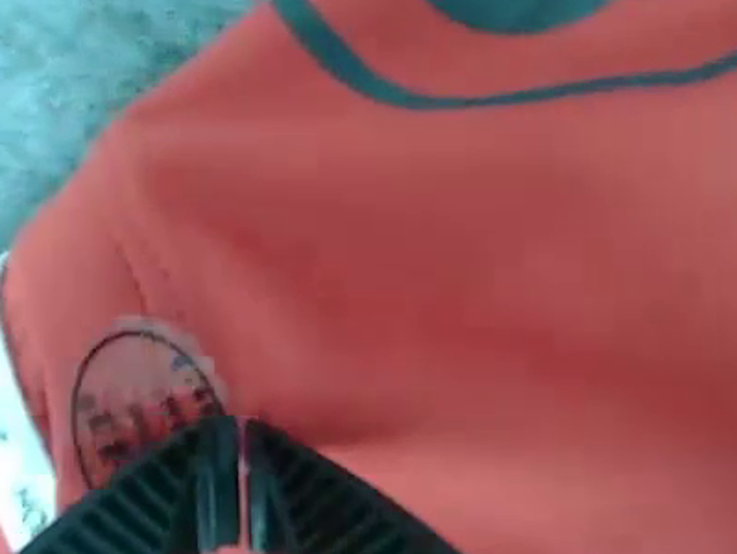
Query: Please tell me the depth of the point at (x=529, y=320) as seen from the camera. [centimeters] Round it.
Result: 13 cm
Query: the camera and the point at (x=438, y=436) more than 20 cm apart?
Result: no
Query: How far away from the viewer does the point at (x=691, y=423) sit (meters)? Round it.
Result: 0.13 m
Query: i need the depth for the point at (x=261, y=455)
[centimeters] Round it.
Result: 12 cm
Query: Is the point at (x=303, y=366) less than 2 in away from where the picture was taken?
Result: no
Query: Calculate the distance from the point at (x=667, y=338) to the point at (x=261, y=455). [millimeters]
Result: 60 mm
